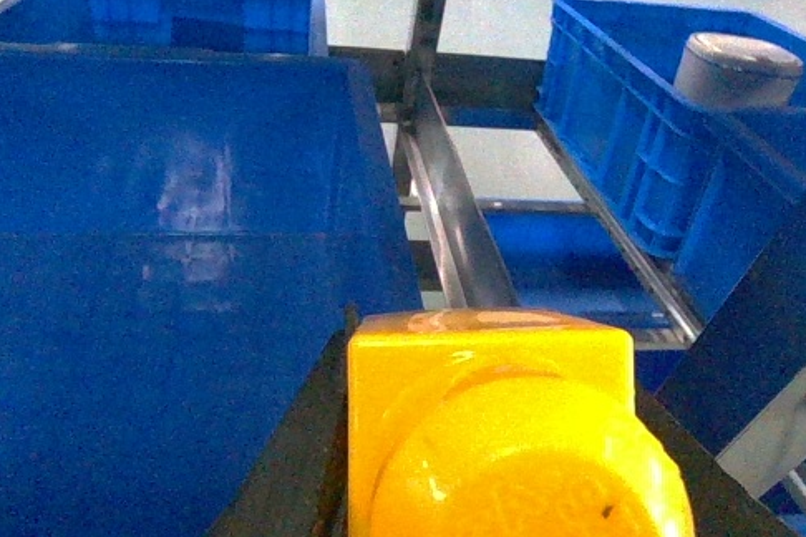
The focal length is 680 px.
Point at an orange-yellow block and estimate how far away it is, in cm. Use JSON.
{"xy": [508, 459], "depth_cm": 6.1}
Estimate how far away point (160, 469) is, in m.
0.422
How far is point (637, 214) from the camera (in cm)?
70.2
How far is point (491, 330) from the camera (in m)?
0.073
